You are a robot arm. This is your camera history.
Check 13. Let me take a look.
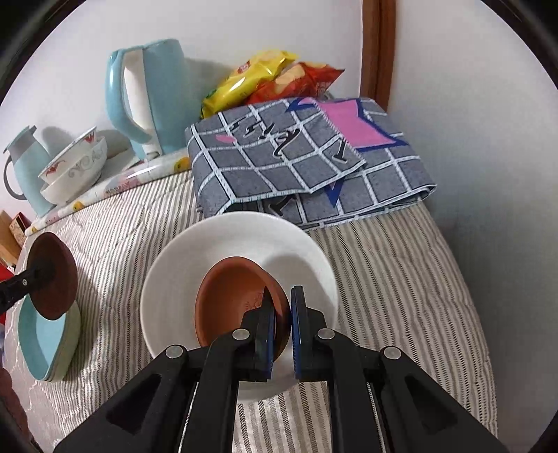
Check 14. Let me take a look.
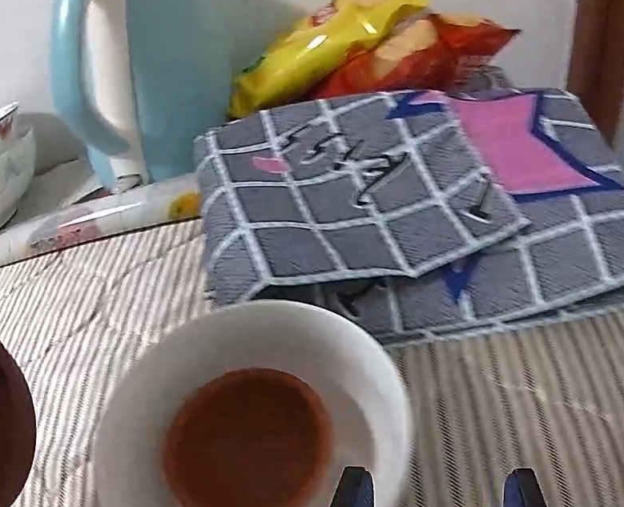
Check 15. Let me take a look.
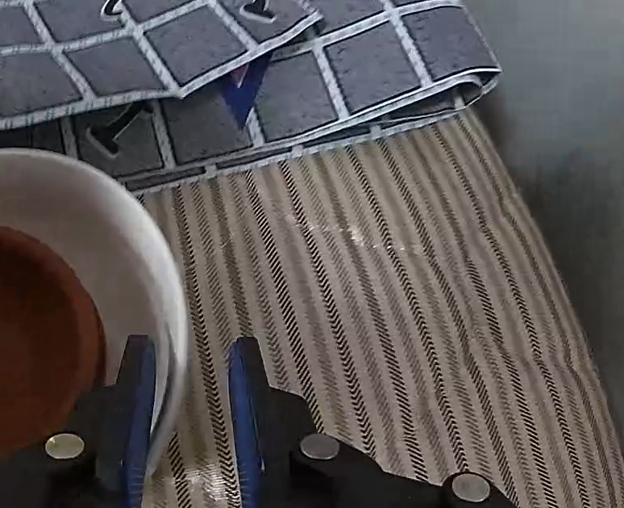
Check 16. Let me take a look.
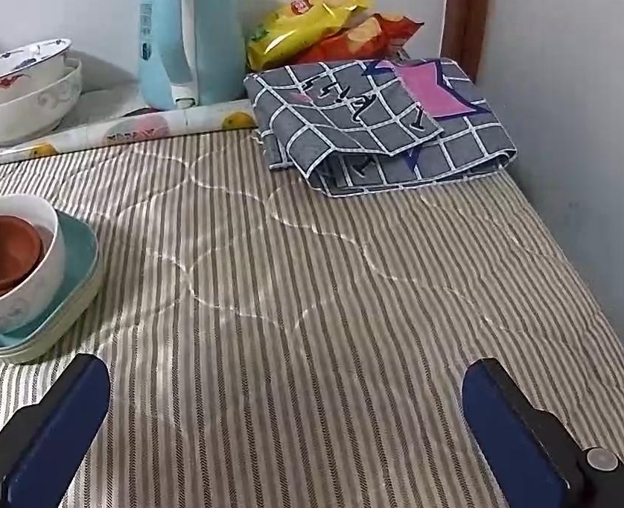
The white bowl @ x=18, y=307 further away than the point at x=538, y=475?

yes

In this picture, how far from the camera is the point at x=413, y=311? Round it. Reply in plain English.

The point at x=413, y=311 is at a depth of 0.35 m.

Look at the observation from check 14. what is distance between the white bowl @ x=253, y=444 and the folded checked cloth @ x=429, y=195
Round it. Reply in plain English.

A string stretched from the white bowl @ x=253, y=444 to the folded checked cloth @ x=429, y=195 would measure 0.18 m.

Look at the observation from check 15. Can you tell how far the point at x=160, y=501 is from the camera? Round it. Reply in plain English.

The distance from the camera to the point at x=160, y=501 is 0.14 m.

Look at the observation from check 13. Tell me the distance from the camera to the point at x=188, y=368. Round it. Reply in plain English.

The point at x=188, y=368 lies at roughly 0.06 m from the camera.

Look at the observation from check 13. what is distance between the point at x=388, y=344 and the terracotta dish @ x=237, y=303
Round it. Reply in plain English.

The Euclidean distance from the point at x=388, y=344 to the terracotta dish @ x=237, y=303 measures 0.12 m.

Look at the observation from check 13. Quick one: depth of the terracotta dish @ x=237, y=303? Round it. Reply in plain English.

The terracotta dish @ x=237, y=303 has a depth from the camera of 0.13 m.

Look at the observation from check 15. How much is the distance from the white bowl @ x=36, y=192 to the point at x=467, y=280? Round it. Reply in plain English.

The white bowl @ x=36, y=192 and the point at x=467, y=280 are 0.16 m apart.

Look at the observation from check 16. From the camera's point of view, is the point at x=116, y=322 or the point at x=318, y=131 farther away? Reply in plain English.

Between the point at x=116, y=322 and the point at x=318, y=131, the one that lies farther from the camera is the point at x=318, y=131.

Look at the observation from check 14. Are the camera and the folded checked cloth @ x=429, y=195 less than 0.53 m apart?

yes

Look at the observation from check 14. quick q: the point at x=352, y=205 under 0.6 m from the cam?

yes

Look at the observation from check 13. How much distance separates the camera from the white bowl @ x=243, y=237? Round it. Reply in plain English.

The white bowl @ x=243, y=237 is at a depth of 0.15 m.

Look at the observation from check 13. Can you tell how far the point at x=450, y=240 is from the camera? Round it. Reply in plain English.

The point at x=450, y=240 appears at a camera distance of 0.30 m.

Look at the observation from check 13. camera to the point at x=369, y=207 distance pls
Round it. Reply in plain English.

From where the picture was taken, the point at x=369, y=207 is about 0.21 m away.

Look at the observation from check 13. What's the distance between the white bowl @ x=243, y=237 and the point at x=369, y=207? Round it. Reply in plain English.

A straight line from the white bowl @ x=243, y=237 to the point at x=369, y=207 would be 0.13 m long.

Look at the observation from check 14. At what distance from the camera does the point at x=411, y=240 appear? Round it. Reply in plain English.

The distance from the camera to the point at x=411, y=240 is 0.27 m.

